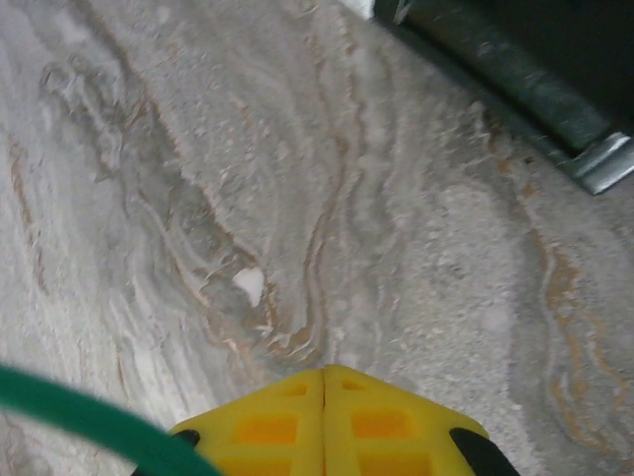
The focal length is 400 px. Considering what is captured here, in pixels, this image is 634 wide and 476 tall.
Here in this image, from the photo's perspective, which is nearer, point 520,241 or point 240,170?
point 520,241

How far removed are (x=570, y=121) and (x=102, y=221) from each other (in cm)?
26.6

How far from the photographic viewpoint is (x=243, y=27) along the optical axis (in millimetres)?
230

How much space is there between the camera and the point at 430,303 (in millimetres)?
191

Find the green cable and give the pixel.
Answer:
(75, 414)

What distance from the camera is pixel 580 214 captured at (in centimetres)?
17.0

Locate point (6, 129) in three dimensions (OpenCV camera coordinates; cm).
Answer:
(-23.4, -8.2, 29.9)

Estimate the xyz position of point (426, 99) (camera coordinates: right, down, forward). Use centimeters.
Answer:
(5.4, -6.8, 19.4)

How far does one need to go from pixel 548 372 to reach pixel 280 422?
0.151 meters

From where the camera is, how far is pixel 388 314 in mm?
198

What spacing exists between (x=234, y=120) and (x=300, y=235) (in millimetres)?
79

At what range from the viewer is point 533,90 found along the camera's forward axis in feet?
0.465

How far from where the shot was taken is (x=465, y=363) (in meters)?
0.185

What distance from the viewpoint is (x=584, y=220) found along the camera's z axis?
0.557 feet

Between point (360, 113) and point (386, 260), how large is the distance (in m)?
0.077

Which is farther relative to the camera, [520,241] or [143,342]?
[143,342]

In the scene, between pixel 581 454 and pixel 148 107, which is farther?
pixel 148 107

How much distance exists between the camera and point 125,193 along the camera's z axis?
0.257m
